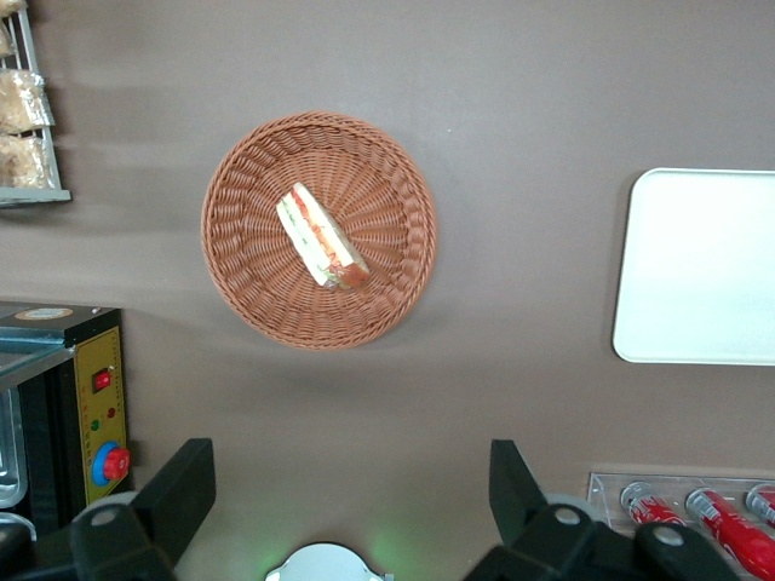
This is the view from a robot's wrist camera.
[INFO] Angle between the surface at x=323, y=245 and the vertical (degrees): 49 deg
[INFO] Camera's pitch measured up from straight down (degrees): 11 deg
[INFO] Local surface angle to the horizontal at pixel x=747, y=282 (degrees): 0 deg
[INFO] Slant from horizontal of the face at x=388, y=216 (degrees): 2 deg
